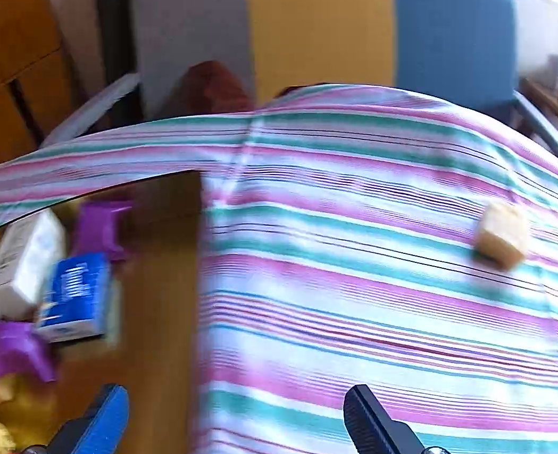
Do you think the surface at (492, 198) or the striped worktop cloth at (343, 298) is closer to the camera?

The striped worktop cloth at (343, 298).

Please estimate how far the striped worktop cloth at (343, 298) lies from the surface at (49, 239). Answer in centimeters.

Around 28.1 centimeters.

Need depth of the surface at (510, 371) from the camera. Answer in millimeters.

Around 198 millimeters.

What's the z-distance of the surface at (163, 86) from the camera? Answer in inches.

Around 37.0 inches.

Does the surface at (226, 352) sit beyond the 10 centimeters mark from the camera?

Yes.

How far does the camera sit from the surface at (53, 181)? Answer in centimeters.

Around 43.4 centimeters.

